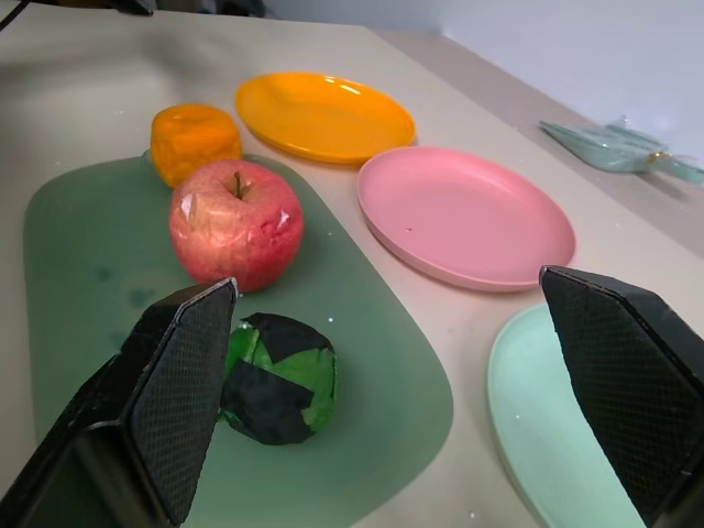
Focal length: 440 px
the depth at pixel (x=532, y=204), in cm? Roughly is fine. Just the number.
41
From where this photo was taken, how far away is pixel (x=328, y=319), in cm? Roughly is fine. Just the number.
28
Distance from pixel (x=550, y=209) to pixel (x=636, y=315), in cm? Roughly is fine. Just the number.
37
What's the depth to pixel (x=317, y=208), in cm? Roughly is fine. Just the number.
37
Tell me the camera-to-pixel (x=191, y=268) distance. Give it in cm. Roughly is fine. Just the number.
25
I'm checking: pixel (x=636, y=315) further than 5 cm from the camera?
yep
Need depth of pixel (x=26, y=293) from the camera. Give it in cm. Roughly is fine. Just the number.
25
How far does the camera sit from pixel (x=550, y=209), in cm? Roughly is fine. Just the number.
41
